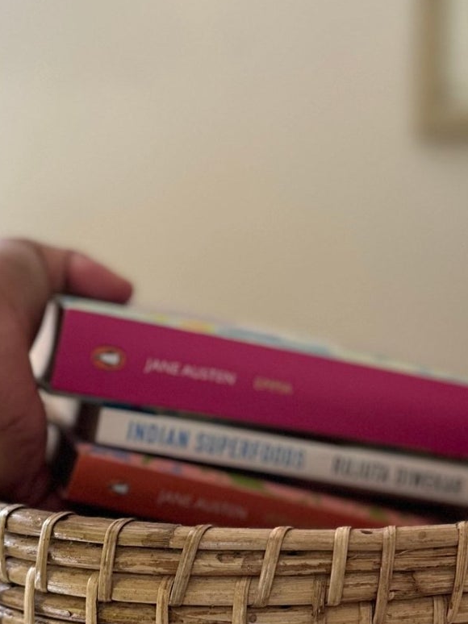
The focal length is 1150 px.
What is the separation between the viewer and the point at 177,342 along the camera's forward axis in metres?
0.61

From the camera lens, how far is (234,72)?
1182 millimetres

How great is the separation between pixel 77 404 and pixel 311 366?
0.46ft

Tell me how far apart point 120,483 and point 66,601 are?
81 millimetres

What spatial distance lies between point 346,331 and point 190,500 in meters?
0.65

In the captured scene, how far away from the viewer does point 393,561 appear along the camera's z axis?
477 millimetres

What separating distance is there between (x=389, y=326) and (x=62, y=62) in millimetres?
430

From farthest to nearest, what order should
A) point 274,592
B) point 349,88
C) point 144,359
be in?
point 349,88 > point 144,359 > point 274,592

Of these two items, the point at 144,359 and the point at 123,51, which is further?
the point at 123,51

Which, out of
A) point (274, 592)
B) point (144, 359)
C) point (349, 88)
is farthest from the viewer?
point (349, 88)

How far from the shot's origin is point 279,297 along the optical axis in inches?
47.7

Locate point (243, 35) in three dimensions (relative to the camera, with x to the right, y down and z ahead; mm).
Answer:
(10, -280, 1178)

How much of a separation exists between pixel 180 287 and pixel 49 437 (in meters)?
0.55

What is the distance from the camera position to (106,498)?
58cm

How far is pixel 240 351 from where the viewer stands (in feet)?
1.99

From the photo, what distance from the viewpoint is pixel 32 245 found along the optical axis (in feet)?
2.15

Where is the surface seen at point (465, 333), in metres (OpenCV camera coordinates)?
(0.25, 0.02, 1.21)

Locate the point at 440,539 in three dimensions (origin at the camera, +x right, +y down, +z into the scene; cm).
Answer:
(9, 10, 48)

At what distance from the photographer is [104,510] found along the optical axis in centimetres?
61

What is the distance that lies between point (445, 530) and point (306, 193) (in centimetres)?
74

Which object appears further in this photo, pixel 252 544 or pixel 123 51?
pixel 123 51

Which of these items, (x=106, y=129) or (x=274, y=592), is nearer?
(x=274, y=592)

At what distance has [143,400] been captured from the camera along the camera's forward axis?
610mm
